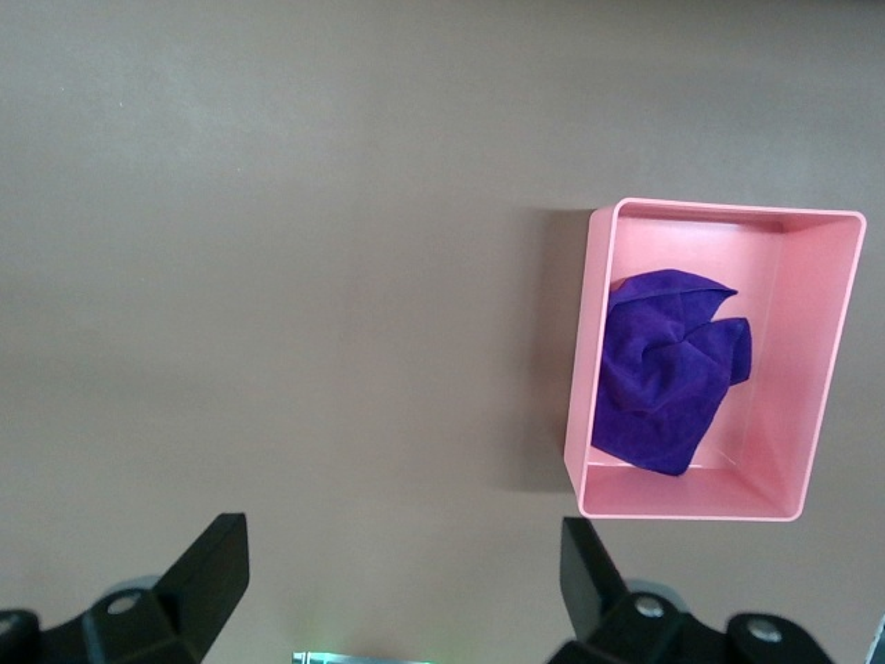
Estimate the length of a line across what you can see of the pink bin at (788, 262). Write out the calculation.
Physical span ≈ 25.2 cm
Edge pixels: (577, 348), (830, 376)
Apparent span = √((830 - 577)² + (376 - 348)²) = 255 px
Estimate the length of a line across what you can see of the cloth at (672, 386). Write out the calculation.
Physical span ≈ 23.8 cm
Edge pixels: (661, 472), (687, 273)
Apparent span = √((687 - 661)² + (472 - 273)²) = 201 px
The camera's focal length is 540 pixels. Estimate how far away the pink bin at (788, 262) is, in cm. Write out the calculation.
Distance from the camera = focal length · physical span / apparent span = 540 · 25.2 / 255 = 53.4 cm
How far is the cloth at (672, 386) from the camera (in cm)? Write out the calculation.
Distance from the camera = focal length · physical span / apparent span = 540 · 23.8 / 201 = 63.9 cm
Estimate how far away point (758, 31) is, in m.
0.548
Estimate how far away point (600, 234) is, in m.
0.529
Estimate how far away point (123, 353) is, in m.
0.594
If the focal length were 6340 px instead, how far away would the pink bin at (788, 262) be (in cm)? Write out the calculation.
Distance from the camera = focal length · physical span / apparent span = 6340 · 25.2 / 255 = 626.5 cm
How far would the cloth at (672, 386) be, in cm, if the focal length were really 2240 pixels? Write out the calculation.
Distance from the camera = focal length · physical span / apparent span = 2240 · 23.8 / 201 = 265.2 cm
